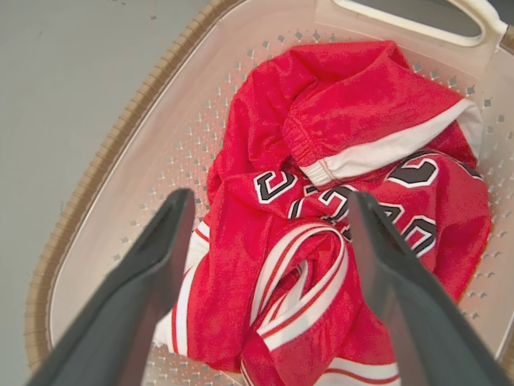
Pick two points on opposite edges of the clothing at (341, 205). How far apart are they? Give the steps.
True size: about 22.7 cm
Endpoints: (241, 372), (419, 77)
Apparent size = sqrt((419 - 241)^2 + (372 - 77)^2) = 345 px
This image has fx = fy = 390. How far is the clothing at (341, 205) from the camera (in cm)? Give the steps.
Distance = focal length * true size / apparent size = 390 * 22.7 / 345 = 25.7 cm
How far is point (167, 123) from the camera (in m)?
0.26
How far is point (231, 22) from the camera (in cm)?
25.7
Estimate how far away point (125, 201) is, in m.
0.25
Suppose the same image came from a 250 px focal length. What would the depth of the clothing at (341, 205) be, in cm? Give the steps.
Distance = focal length * true size / apparent size = 250 * 22.7 / 345 = 16.4 cm
